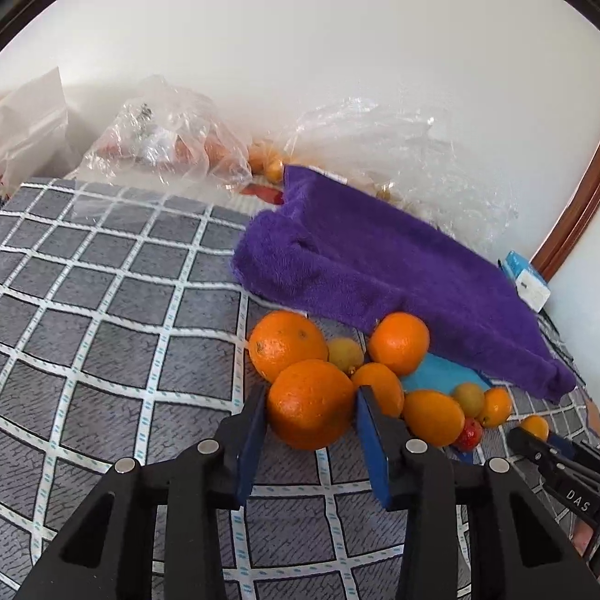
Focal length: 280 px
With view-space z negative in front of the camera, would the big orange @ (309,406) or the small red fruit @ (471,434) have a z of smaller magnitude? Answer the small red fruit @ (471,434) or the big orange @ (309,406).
the big orange
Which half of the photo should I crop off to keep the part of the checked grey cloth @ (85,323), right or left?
right
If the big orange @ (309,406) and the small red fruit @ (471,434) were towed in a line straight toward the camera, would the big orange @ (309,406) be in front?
yes
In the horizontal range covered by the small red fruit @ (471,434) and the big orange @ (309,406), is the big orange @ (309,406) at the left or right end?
left
